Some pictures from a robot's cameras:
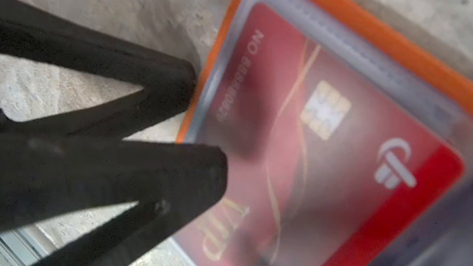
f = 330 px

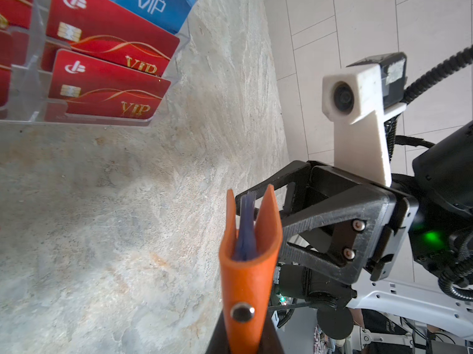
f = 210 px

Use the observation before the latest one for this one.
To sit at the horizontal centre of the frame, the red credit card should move left.
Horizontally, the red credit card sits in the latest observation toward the left.
